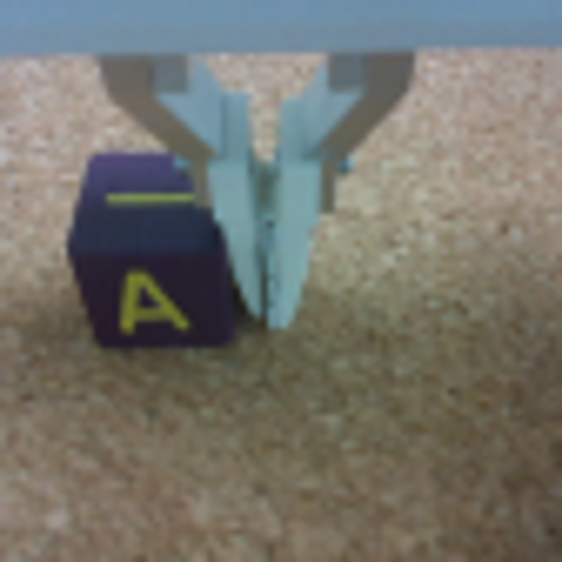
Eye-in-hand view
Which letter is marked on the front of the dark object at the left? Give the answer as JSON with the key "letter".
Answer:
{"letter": "A"}
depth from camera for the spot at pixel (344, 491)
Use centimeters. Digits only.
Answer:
15.4
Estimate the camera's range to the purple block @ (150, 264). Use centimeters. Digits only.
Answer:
15.1
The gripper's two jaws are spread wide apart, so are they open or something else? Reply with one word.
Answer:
Closed
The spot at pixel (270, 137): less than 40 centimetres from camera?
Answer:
Yep.
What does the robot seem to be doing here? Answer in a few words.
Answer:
Handling or pushing a block
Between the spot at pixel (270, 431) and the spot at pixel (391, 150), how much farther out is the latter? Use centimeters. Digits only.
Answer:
7.0
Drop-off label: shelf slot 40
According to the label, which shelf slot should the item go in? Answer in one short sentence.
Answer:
It should go in shelf slot 40.
